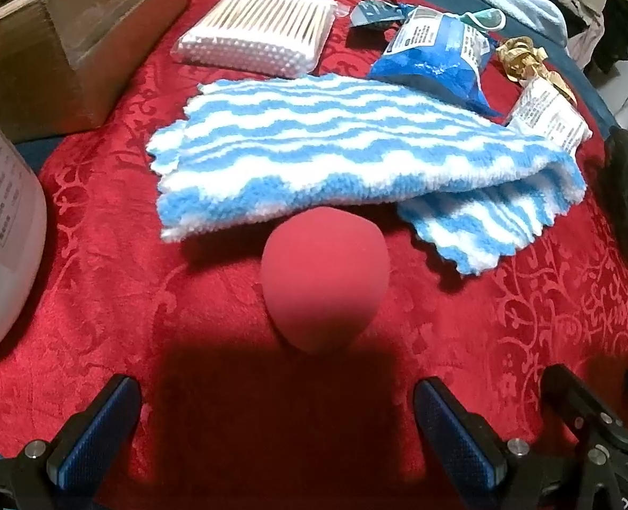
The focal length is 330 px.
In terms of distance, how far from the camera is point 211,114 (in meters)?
0.106

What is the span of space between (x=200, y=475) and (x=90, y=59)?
17.5cm

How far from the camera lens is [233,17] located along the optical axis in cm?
14.3

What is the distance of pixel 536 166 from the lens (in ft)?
0.335

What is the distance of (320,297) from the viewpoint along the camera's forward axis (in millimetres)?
83

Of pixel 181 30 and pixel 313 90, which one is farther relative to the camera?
pixel 181 30

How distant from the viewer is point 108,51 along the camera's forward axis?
116 millimetres

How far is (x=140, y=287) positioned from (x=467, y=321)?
11.7 cm

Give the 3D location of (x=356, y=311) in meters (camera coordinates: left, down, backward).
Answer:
(-0.012, 0.015, -0.086)

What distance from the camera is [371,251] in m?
0.087

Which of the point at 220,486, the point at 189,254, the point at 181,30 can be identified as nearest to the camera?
the point at 220,486

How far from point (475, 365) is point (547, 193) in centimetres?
8.5

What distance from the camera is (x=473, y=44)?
0.139m

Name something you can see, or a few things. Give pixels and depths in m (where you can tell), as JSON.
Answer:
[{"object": "red egg-shaped sponge", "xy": [326, 283], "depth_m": 0.083}, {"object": "blue packet", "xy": [435, 54], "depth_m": 0.129}, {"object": "red embossed cloth", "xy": [520, 315], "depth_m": 0.118}, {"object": "white packet", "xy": [547, 113]}, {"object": "cardboard box", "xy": [79, 49], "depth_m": 0.094}, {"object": "blue-and-white striped towel", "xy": [334, 144], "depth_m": 0.094}]

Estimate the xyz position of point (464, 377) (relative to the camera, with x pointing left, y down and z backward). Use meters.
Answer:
(-0.056, 0.042, -0.104)

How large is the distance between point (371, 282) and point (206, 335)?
0.053 meters

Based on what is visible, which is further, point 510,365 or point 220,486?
point 510,365

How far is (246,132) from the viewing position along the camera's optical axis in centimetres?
10.2
